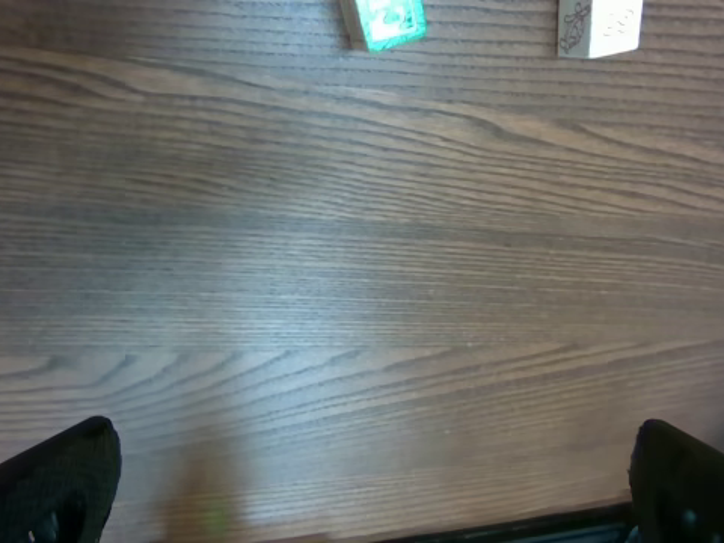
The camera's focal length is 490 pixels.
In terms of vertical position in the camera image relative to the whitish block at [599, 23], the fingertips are further down.
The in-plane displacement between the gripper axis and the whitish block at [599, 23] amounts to 11.7 centimetres right and 7.7 centimetres up.
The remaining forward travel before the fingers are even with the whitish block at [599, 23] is 20.6 centimetres.
